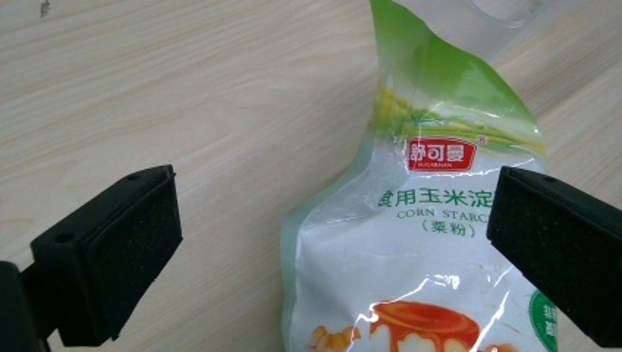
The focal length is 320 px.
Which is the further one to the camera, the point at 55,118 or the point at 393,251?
the point at 55,118

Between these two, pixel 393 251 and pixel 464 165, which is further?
pixel 464 165

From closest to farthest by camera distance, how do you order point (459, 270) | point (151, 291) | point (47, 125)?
point (459, 270)
point (151, 291)
point (47, 125)

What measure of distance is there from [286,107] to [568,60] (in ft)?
0.749

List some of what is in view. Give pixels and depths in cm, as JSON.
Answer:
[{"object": "pouch", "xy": [432, 220], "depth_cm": 15.2}]

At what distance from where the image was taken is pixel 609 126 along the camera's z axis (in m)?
0.229

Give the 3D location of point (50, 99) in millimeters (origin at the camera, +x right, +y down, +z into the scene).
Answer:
(-160, -47, 194)

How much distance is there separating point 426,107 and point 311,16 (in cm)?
12.4

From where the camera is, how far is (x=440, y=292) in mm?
134

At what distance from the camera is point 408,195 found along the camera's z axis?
16.3 cm

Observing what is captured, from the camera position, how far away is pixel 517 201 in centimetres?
8.2

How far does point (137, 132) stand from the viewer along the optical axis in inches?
7.54

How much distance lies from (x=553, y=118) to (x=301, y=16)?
0.651 feet

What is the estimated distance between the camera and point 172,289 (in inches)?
6.39

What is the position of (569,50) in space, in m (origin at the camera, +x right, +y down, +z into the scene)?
(0.208, -0.101, 0.254)

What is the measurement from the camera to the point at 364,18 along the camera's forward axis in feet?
0.805

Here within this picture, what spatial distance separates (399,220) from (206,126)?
128 mm

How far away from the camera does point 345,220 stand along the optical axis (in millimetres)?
156
